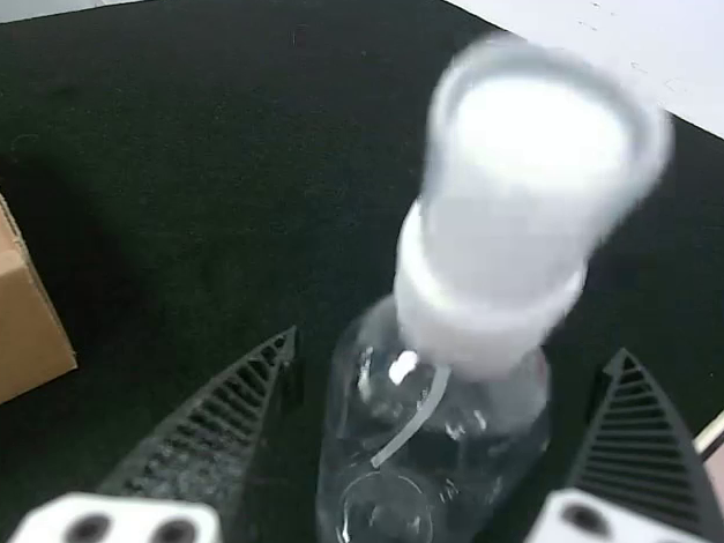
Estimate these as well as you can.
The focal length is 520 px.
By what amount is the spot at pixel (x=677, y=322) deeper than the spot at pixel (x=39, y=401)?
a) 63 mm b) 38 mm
b) 38 mm
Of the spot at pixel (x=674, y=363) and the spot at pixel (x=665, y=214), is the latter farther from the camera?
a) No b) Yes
b) Yes
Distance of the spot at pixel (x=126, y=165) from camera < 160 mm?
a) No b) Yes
a) No
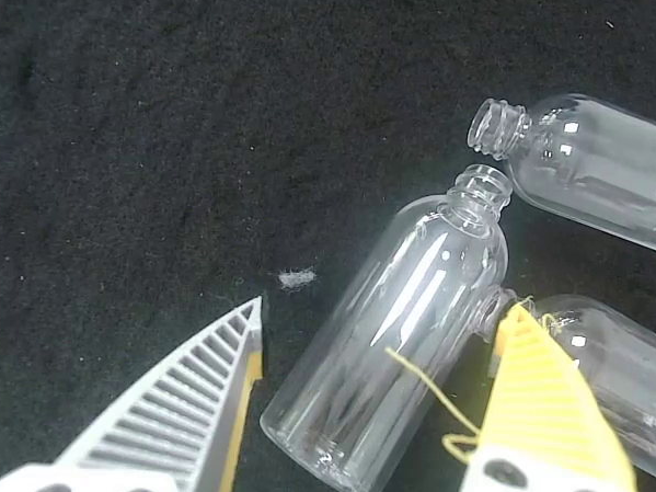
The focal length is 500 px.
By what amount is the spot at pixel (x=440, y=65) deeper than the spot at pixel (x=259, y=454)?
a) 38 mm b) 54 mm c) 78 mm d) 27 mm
a) 38 mm
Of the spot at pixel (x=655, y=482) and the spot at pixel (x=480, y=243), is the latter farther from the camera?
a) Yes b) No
b) No
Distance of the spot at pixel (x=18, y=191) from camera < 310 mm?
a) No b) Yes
b) Yes
